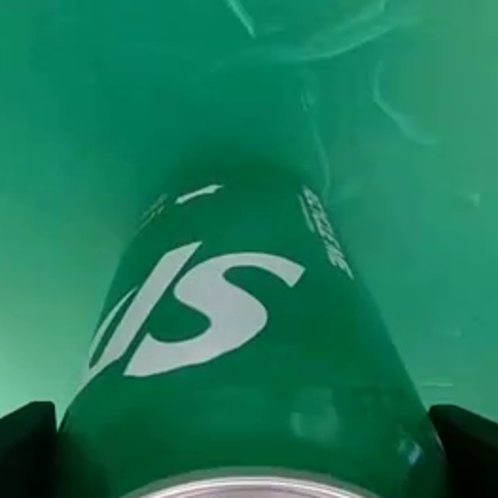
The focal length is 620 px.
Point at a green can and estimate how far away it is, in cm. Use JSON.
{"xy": [235, 408], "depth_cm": 8.1}
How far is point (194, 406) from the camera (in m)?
0.083
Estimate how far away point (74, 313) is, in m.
0.205
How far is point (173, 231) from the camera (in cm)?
14.2
